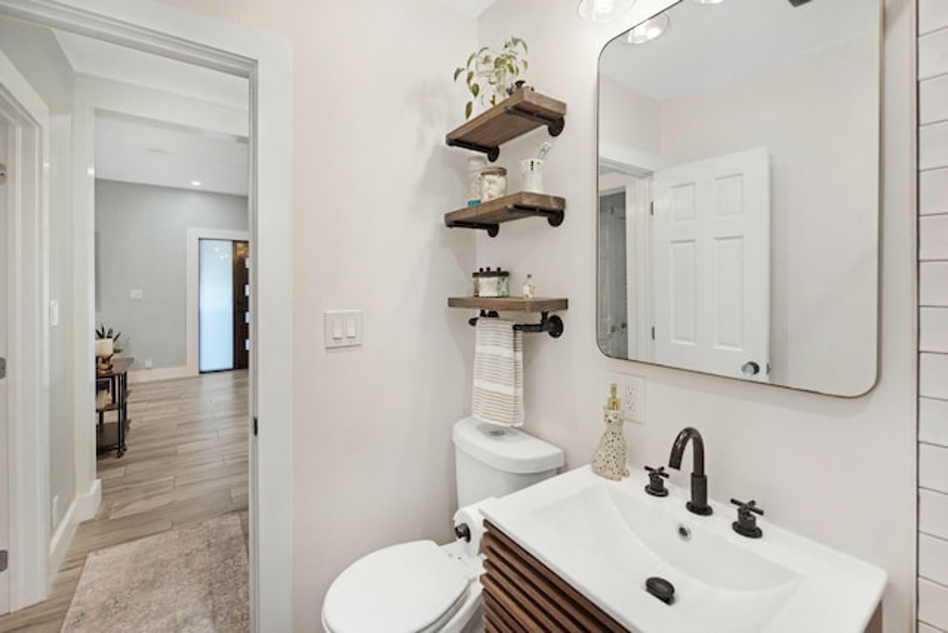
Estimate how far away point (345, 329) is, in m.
1.38
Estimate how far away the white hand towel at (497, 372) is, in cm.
139.5
